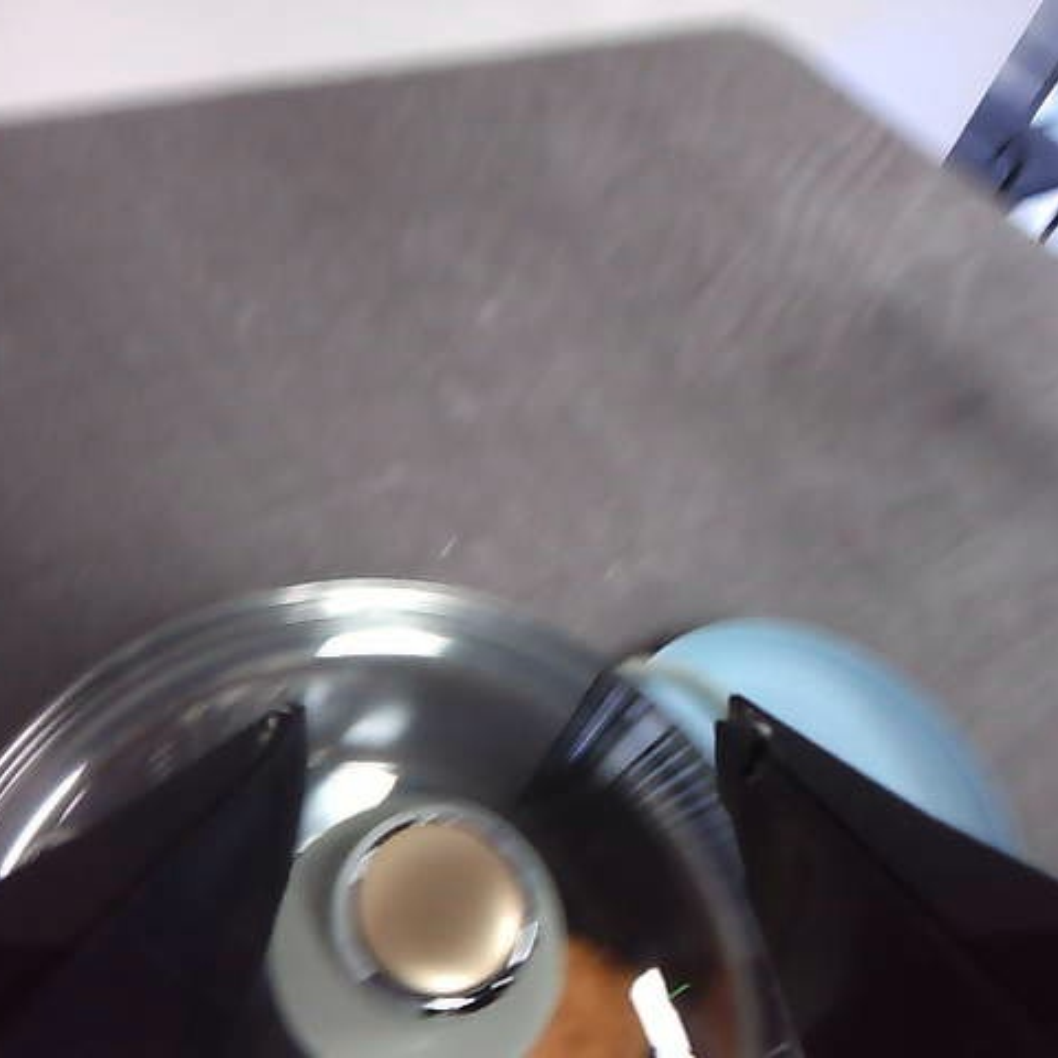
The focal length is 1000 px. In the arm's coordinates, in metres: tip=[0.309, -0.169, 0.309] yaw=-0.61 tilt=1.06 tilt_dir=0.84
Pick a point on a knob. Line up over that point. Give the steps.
Knob: at (435, 913)
Going straight down, the gripper lands at: (412, 971)
Gap right in the picture ≈ 0.004 m
Gap up in the picture ≈ 0.013 m
Picture right, in the arm's axes = (cos(yaw), sin(yaw)) = (cos(-0.61), sin(-0.61)) = (0.820, -0.573)
Picture up, in the arm's axes = (-sin(yaw), cos(yaw)) = (0.573, 0.820)
Move = gap right · picture right + gap up · picture up = 0.004 · (0.820, -0.573) + 0.013 · (0.573, 0.820) = (0.011, 0.008) m
New position = tip + move = (0.309, -0.169) + (0.011, 0.008) = (0.320, -0.161) m
Length of the move = √(0.011² + 0.008²) = 0.014 m
Lined up before moving (within 0.02 m)? 0.014 < 0.02, so yes
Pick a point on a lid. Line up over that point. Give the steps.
Lid: at (325, 686)
Going straight down, the gripper lands at: (412, 971)
Gap right in the picture ≈ -0.026 m
Gap up in the picture ≈ 0.120 m
Picture right, in the arm's axes = (cos(yaw), sin(yaw)) = (cos(-0.61), sin(-0.61)) = (0.820, -0.573)
Picture up, in the arm's axes = (-sin(yaw), cos(yaw)) = (0.573, 0.820)
Move = gap right · picture right + gap up · picture up = -0.026 · (0.820, -0.573) + 0.120 · (0.573, 0.820) = (0.047, 0.113) m
New position = tip + move = (0.309, -0.169) + (0.047, 0.113) = (0.356, -0.056) m
Length of the move = √(0.047² + 0.113²) = 0.122 m
Lined up before moving (within 0.02 m)? 0.122 ≥ 0.02, so no
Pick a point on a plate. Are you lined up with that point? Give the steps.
Plate: at (829, 715)
Going straight down, the gripper lands at: (412, 971)
Gap right in the picture ≈ 0.228 m
Gap up in the picture ≈ 0.189 m
Picture right, in the arm's axes = (cos(yaw), sin(yaw)) = (cos(-0.61), sin(-0.61)) = (0.820, -0.573)
Picture up, in the arm's axes = (-sin(yaw), cos(yaw)) = (0.573, 0.820)
Move = gap right · picture right + gap up · picture up = 0.228 · (0.820, -0.573) + 0.189 · (0.573, 0.820) = (0.295, 0.024) m
New position = tip + move = (0.309, -0.169) + (0.295, 0.024) = (0.604, -0.145) m
Length of the move = √(0.295² + 0.024²) = 0.296 m
Lined up (within 0.02 m)? 0.296 ≥ 0.02, so no
